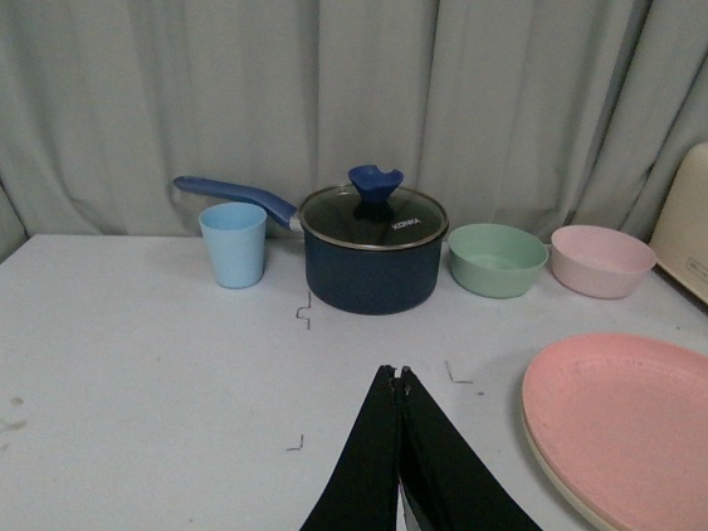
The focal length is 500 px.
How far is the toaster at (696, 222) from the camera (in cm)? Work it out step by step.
Physical size: about 17.9 cm
Edge pixels: (696, 146), (696, 295)
Size in the image = 295 - 146 = 149 px
Depth = focal length * physical size / size in the image = 500 * 17.9 / 149 = 60.1 cm
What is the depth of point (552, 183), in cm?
65.7
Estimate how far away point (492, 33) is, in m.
0.534
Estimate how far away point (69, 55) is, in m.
0.556
